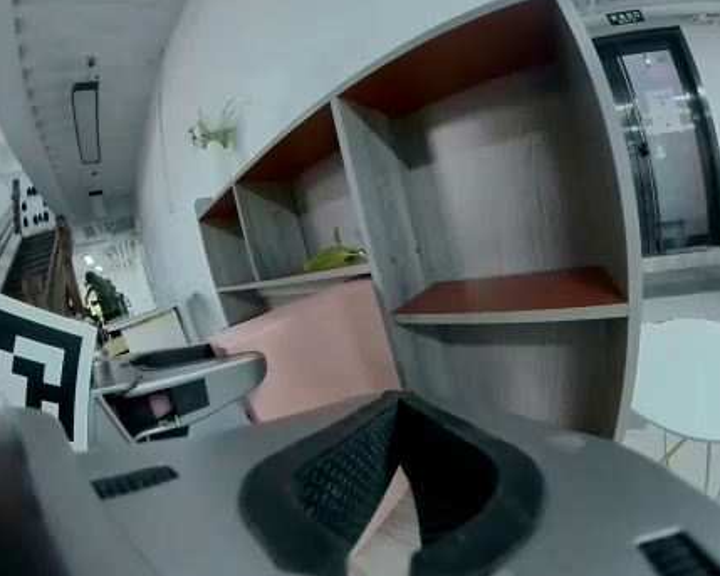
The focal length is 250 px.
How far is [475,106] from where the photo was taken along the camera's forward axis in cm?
26.3

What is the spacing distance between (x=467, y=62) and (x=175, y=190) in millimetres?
1700

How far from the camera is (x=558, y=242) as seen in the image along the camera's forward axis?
253 millimetres

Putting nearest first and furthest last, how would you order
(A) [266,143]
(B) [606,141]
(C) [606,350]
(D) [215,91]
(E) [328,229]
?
(B) [606,141]
(C) [606,350]
(E) [328,229]
(A) [266,143]
(D) [215,91]

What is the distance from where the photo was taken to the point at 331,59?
392 mm

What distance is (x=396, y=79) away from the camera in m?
0.23

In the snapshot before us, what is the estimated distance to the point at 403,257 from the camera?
330 millimetres

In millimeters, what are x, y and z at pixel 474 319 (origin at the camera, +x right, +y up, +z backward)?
(109, -32, -228)

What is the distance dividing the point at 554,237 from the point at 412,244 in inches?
7.57

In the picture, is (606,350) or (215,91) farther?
(215,91)

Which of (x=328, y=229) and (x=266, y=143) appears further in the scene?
(x=266, y=143)

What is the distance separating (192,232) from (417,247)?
4.408 feet

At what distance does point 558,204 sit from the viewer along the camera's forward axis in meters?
0.24

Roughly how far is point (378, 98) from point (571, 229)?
294 millimetres

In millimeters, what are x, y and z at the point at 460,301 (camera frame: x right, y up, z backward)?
(114, -16, -272)

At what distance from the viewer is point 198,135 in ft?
2.11

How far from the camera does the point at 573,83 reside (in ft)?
0.49

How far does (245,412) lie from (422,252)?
0.981 feet

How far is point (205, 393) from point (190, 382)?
0.01 meters

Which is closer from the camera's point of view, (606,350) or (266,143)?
(606,350)

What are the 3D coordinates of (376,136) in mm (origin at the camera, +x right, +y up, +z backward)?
(17, 199, -303)

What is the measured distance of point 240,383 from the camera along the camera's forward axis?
0.558ft

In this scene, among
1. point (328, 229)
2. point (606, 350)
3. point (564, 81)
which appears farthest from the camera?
point (328, 229)
